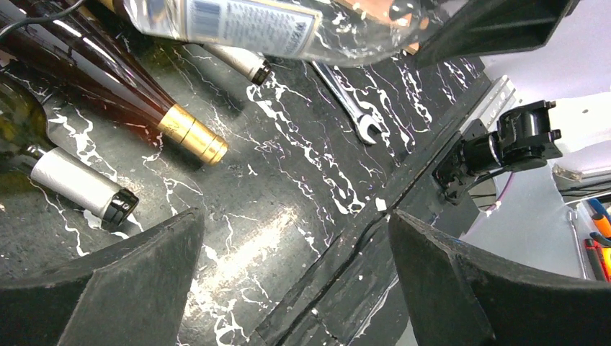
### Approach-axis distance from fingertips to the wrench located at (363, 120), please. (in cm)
~27.2 cm.

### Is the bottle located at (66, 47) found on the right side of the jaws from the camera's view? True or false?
False.

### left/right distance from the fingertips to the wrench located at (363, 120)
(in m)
0.095 m right.

